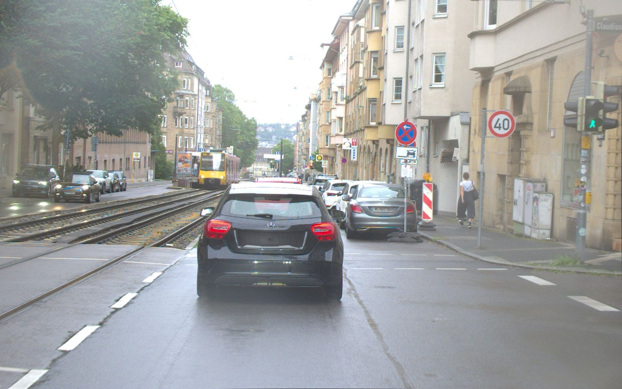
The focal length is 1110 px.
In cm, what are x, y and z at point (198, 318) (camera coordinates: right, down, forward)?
(-115, 132, 1159)

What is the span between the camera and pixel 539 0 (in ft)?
101

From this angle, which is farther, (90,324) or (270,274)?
(270,274)

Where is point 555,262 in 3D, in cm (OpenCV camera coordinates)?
(423, 123, 1910)

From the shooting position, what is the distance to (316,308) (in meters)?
12.8

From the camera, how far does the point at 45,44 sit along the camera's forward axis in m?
42.1

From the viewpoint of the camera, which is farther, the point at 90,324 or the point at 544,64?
the point at 544,64

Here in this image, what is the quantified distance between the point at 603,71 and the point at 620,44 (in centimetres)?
117

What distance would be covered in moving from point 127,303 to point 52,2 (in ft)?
122

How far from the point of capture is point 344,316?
481 inches

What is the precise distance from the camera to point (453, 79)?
43130 mm

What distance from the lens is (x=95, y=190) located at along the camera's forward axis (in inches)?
2066

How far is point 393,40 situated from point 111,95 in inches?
658

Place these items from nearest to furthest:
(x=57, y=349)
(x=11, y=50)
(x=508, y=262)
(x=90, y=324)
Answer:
(x=57, y=349), (x=90, y=324), (x=508, y=262), (x=11, y=50)

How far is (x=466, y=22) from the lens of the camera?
42790 mm

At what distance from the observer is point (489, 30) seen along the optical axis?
34519 millimetres

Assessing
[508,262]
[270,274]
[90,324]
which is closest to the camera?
[90,324]

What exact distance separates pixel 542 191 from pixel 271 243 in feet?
43.2

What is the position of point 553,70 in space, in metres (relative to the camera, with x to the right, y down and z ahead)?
(6.09, -2.97, 27.66)

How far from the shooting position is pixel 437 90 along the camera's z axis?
4370 cm

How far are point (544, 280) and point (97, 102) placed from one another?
49.7 metres

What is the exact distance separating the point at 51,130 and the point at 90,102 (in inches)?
540

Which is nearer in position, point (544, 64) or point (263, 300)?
point (263, 300)
